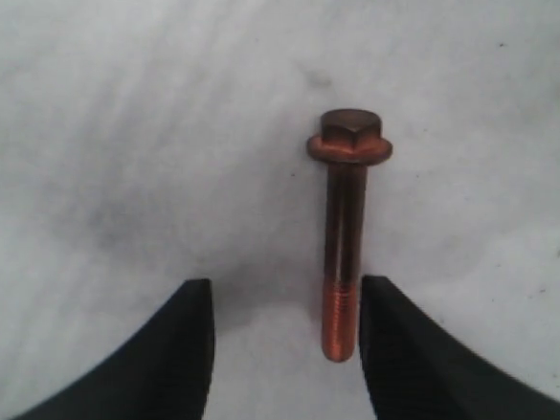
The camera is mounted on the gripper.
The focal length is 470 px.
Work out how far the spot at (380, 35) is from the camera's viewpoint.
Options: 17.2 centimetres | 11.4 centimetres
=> 11.4 centimetres
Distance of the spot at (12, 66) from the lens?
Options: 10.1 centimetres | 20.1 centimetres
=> 10.1 centimetres
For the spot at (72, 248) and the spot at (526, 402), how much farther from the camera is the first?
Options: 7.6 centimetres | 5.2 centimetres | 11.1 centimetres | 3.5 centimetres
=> 5.2 centimetres
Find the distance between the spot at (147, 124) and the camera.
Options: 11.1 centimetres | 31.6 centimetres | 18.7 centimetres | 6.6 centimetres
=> 11.1 centimetres
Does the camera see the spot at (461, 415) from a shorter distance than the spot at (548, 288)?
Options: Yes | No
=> Yes
